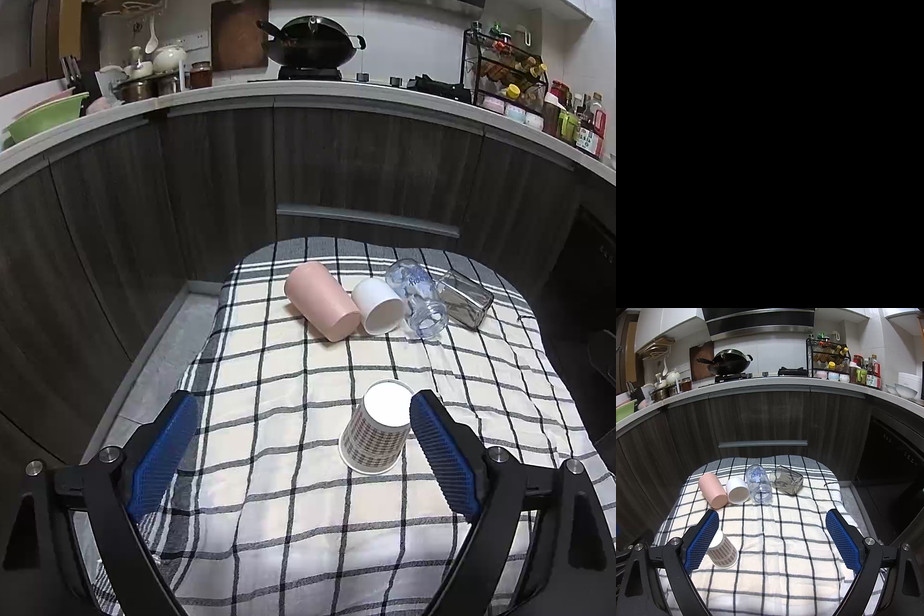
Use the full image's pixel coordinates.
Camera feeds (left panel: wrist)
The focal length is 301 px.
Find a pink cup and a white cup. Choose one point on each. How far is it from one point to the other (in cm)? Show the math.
Pink cup: at (322, 301), depth: about 39.8 cm
White cup: at (378, 306), depth: about 39.3 cm
Difference in the image plane: about 7.5 cm
Depth difference = 39.8 - 39.3 = 0.5 cm
Distance = sqrt(difference in the image plane^2 + depth difference^2) = sqrt(7.5^2 + 0.5^2) = 7.5 cm
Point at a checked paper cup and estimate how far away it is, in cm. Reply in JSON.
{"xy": [375, 428], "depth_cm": 23.6}
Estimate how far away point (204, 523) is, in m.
0.223
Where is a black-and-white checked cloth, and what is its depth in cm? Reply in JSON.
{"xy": [307, 372], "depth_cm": 37.8}
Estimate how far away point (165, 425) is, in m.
0.083
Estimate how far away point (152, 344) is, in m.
0.947
